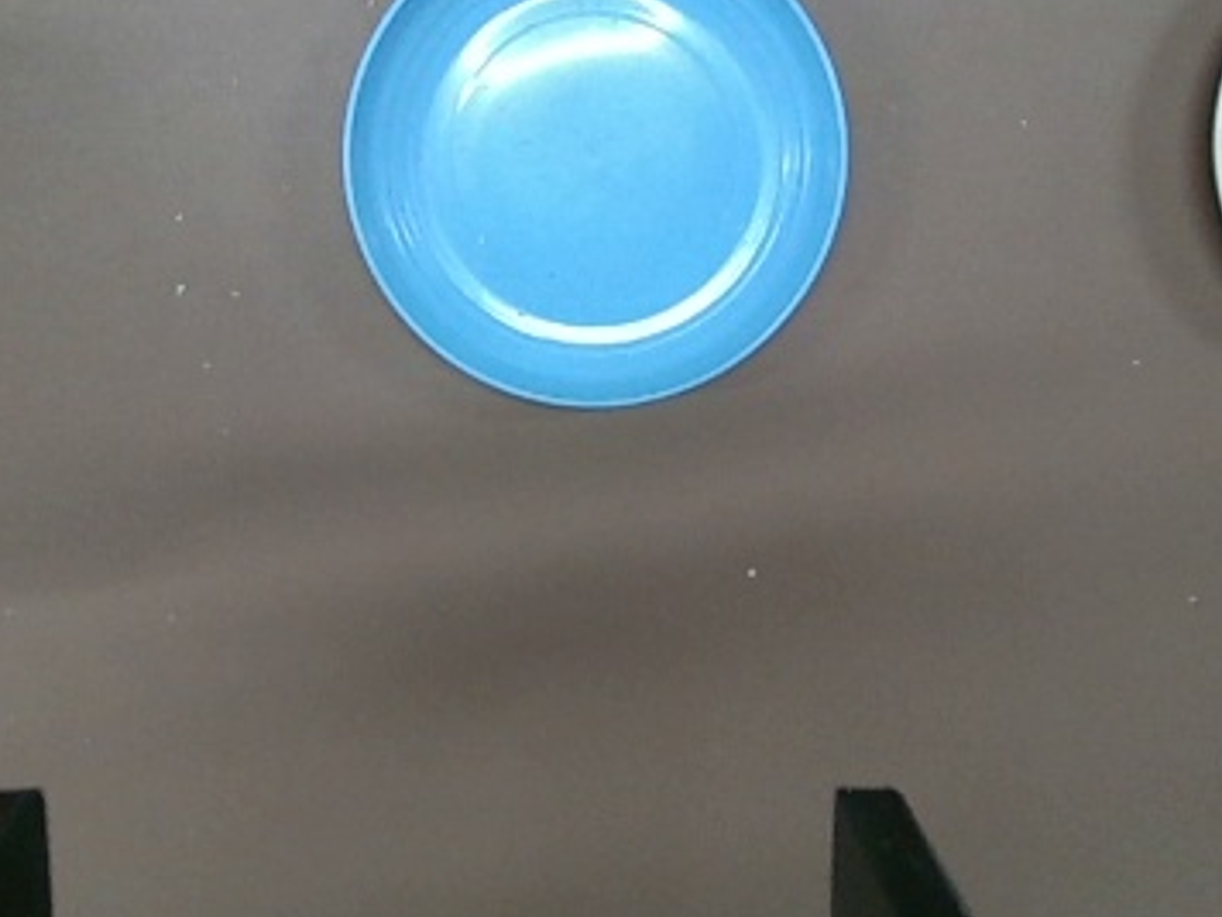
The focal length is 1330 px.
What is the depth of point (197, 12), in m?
0.543
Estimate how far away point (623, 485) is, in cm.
56.8
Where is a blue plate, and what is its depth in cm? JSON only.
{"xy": [598, 111], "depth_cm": 54.0}
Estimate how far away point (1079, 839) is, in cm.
58.8
